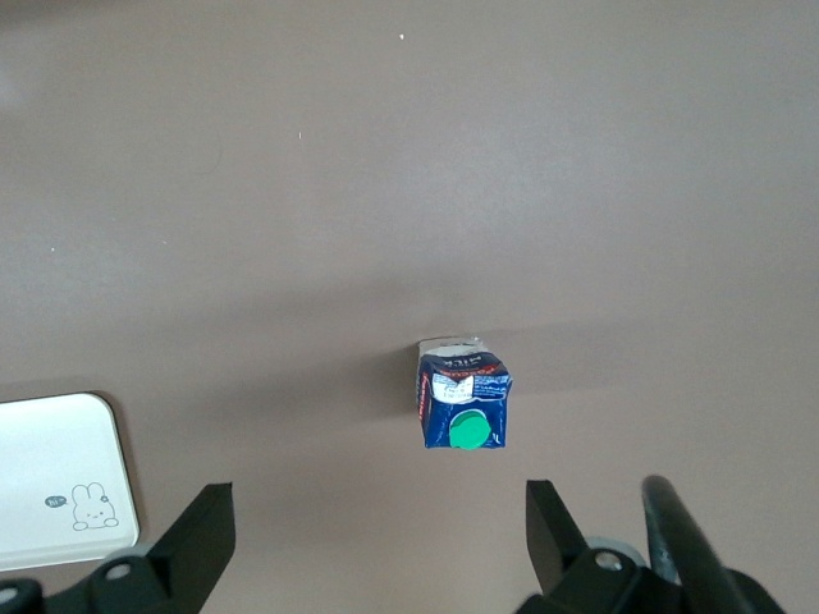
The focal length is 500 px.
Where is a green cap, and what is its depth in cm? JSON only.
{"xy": [470, 429], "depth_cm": 40.1}
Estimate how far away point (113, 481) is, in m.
0.623
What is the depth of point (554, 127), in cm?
55.6
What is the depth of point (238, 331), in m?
0.597
